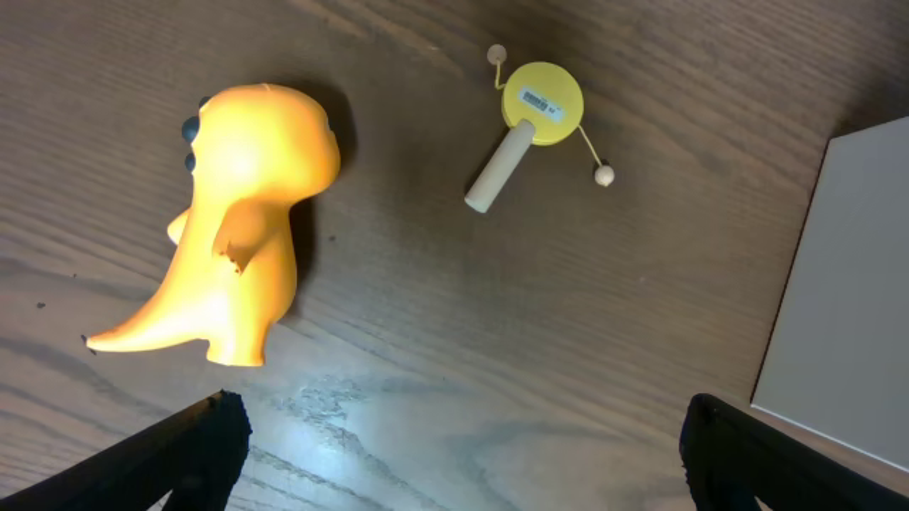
Q: If the image centre were the origin and the x-axis pointed right, would the yellow dinosaur's x value be positive or negative?
A: negative
Q: In a vertically flipped version of this photo, is the yellow dinosaur on the left or right?
A: left
